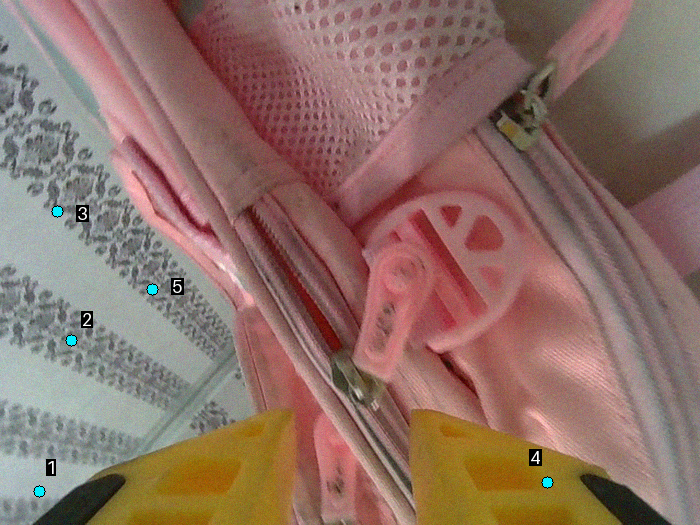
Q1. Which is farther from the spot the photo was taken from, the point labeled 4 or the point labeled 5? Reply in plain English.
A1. Comparing the point labeled 5 and the point labeled 4, the more distant object is the point labeled 5.

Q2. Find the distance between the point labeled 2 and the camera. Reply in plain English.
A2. From the viewpoint of this photo, the point labeled 2 is 559 mm away.

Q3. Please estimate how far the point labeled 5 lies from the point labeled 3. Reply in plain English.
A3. Measured in 3D, the distance from the point labeled 5 to the point labeled 3 is 209 mm.

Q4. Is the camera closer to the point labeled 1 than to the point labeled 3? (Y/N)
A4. N

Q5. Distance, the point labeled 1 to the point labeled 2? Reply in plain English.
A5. The vector from the point labeled 1 to the point labeled 2 has a length of 320 mm.

